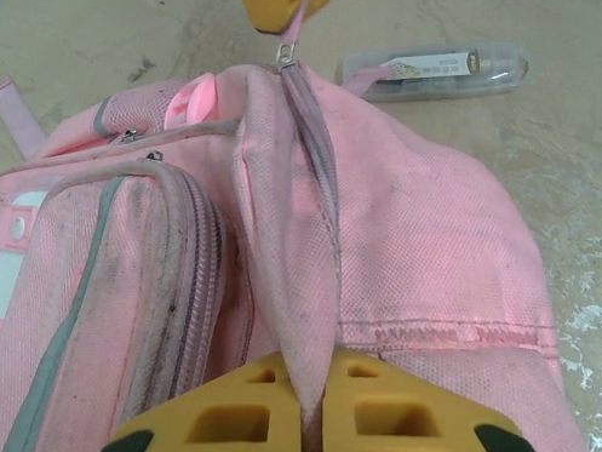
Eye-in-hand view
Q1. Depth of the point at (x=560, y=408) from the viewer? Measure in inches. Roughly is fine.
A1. 4 inches.

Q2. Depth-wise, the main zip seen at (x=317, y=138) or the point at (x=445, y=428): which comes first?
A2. The point at (x=445, y=428).

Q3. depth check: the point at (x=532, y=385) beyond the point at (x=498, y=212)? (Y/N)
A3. N.

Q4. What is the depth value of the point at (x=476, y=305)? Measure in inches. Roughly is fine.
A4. 4 inches.

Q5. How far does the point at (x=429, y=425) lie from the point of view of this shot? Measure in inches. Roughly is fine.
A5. 3 inches.

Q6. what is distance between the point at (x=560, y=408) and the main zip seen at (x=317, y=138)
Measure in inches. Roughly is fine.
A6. 3 inches.

